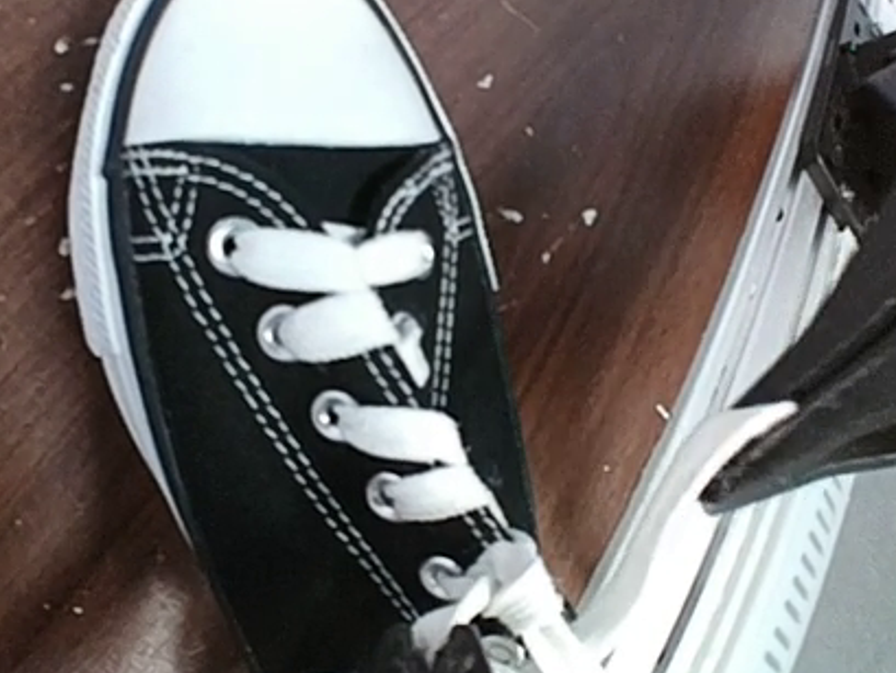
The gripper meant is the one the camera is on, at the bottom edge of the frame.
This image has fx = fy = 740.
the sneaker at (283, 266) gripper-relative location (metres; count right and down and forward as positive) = (-0.02, -0.04, +0.05)
